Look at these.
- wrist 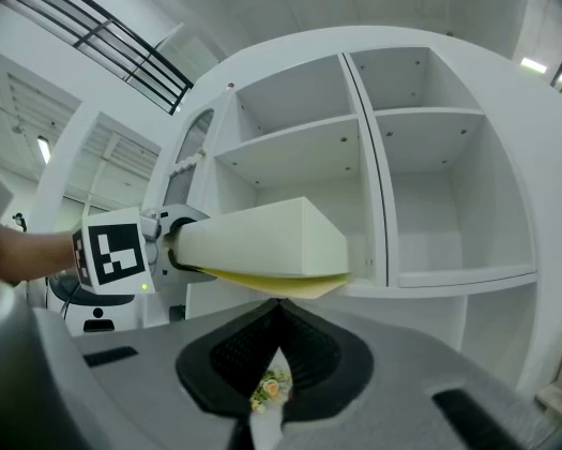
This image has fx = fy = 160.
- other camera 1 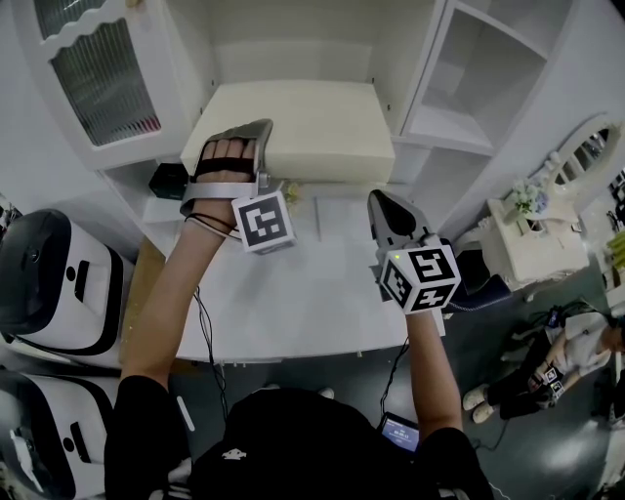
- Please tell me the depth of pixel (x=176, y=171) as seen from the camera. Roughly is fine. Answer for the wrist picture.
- 51cm
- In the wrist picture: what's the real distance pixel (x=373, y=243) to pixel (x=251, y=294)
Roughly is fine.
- 47cm
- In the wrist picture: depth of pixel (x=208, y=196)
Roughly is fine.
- 42cm
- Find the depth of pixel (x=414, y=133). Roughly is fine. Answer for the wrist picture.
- 27cm
